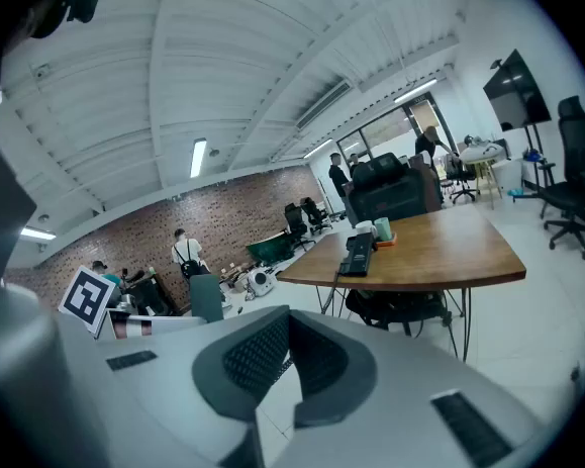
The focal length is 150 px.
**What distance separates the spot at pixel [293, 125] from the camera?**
301.5 centimetres

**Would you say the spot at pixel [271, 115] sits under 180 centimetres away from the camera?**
Nope

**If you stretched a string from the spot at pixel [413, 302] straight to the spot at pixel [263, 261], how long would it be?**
315.2 centimetres

